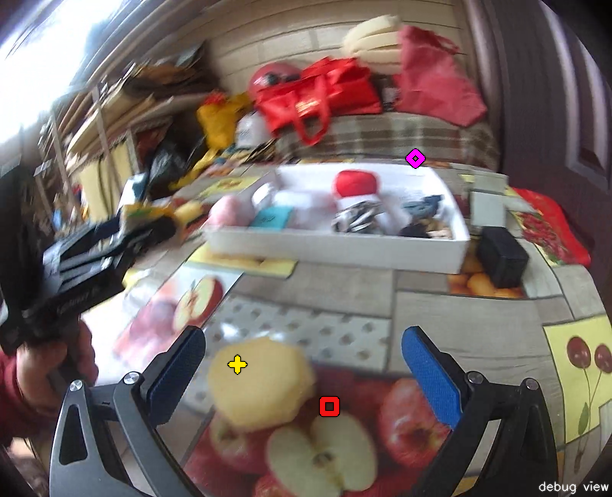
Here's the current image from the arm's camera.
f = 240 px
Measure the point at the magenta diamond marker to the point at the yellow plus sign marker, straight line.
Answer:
69.2 cm
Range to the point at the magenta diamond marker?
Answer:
59.2 cm
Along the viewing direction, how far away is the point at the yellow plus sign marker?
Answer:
12.9 cm
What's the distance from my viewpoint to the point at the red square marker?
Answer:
12.9 cm
